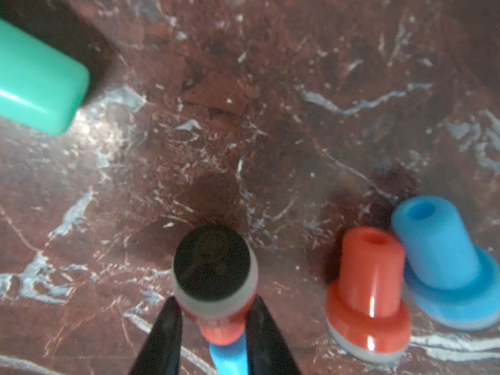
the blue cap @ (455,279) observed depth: 9 centimeters.
